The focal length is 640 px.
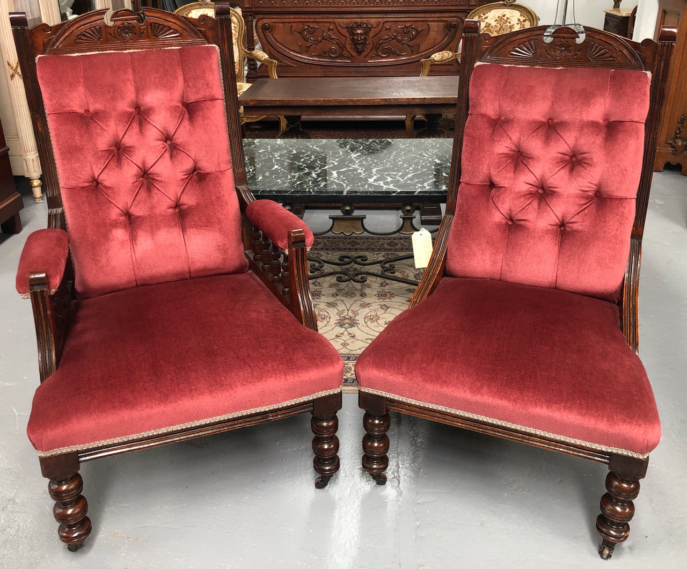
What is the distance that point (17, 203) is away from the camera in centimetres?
338

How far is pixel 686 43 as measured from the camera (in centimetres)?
397

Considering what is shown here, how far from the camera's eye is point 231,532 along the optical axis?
163cm

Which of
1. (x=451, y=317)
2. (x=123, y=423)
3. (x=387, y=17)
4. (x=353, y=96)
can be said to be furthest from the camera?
(x=387, y=17)

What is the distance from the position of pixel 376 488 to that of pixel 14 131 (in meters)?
3.17

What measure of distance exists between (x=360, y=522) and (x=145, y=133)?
124 cm

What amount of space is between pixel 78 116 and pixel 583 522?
1753 millimetres

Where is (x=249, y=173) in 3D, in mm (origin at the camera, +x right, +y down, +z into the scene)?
(-411, -486, 2801)

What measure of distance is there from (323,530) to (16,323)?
5.40ft

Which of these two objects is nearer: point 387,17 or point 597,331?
point 597,331

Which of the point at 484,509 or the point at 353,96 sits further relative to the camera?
the point at 353,96

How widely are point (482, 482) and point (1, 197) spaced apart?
9.08ft

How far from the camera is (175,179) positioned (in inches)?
75.7

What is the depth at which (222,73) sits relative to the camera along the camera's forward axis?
200cm

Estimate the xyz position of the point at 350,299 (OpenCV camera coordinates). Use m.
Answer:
(0.03, 0.06, 2.73)

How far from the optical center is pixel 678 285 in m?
2.87

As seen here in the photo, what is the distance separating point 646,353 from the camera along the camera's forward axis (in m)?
2.38

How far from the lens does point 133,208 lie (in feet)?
6.21

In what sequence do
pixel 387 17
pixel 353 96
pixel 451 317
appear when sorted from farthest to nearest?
pixel 387 17 > pixel 353 96 > pixel 451 317

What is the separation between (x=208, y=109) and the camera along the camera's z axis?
191cm

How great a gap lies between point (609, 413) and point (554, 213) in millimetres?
671

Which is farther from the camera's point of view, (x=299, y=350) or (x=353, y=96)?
(x=353, y=96)

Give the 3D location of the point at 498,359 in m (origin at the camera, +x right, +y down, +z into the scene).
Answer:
(0.37, 0.18, 1.53)
